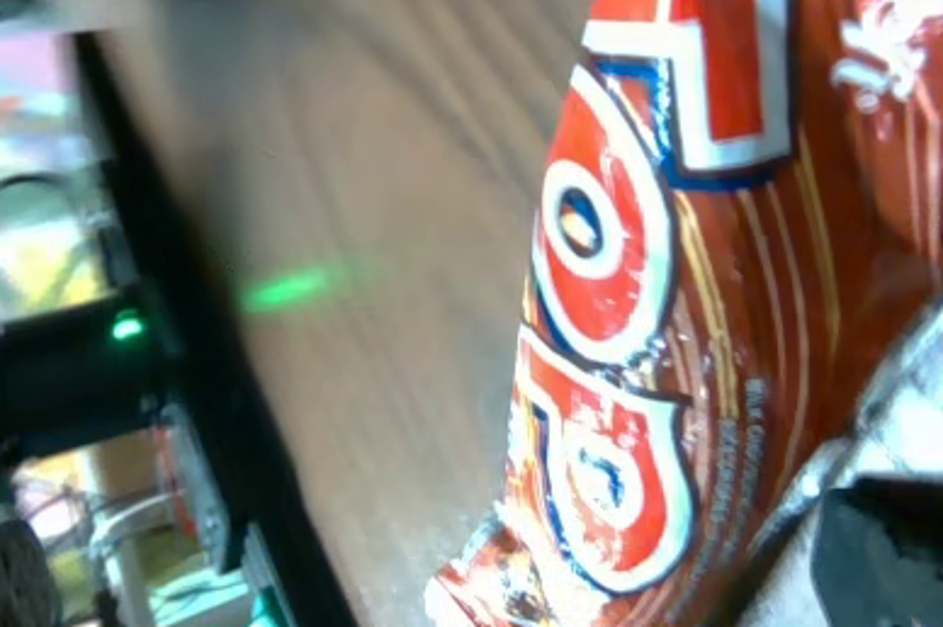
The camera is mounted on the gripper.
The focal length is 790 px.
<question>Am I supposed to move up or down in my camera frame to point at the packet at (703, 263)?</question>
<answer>up</answer>
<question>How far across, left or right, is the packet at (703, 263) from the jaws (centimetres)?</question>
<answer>right by 2.8</answer>
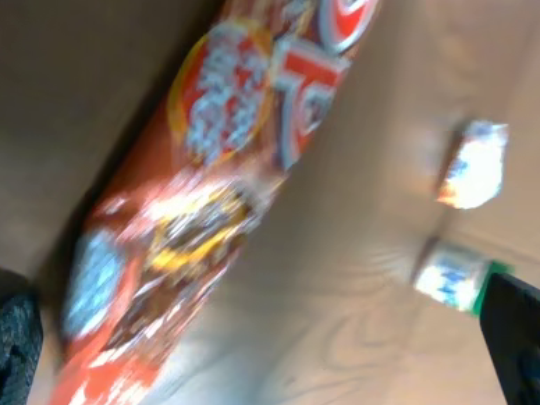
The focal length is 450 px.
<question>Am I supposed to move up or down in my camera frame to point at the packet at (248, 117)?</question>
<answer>up</answer>
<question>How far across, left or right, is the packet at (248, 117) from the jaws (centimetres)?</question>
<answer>right by 0.1</answer>
